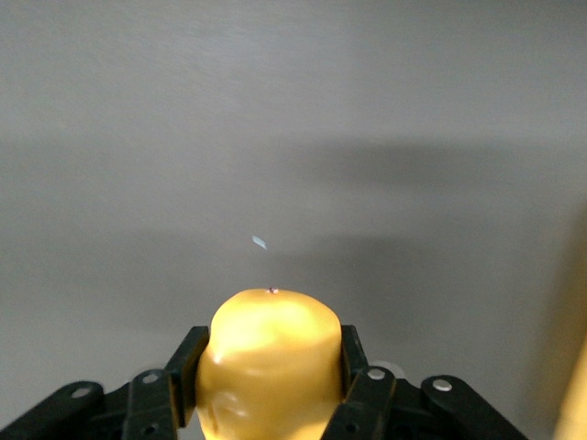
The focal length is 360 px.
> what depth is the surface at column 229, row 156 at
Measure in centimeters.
Approximately 27 centimeters.
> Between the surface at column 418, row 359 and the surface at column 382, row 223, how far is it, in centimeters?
Somewhere around 14 centimeters.
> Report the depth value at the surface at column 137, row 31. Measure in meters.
About 0.25 meters from the camera.
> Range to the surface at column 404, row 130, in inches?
About 10 inches from the camera.
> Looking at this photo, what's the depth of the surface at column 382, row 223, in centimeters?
Roughly 28 centimeters.
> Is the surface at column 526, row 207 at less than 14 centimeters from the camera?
no
